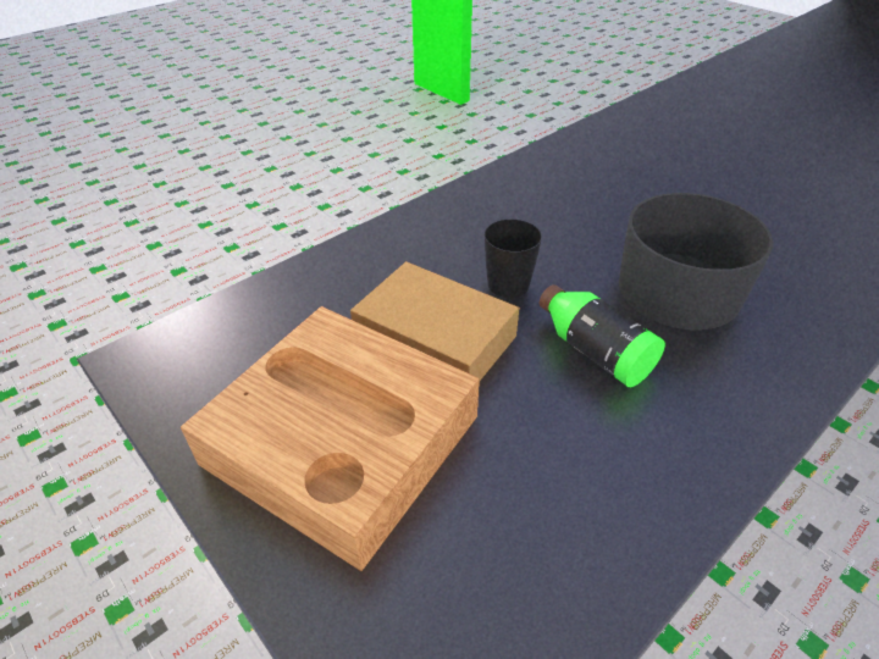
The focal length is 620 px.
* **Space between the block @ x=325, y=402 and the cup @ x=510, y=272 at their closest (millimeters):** 167
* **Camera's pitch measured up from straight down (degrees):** 47
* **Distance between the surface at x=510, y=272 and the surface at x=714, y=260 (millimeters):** 272
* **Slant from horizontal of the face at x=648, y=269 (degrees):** 87
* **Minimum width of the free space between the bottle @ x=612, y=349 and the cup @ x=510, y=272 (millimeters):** 38
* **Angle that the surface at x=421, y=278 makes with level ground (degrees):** 0
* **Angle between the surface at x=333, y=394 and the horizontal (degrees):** 0
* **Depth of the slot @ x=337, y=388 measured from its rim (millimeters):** 20
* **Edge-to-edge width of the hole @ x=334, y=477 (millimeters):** 48
